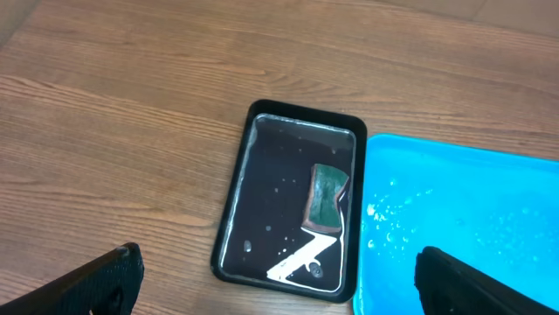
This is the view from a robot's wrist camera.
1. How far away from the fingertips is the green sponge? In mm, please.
322 mm
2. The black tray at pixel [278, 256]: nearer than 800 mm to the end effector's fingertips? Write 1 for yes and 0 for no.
1
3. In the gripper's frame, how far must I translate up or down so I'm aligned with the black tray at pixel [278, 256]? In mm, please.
down 220 mm
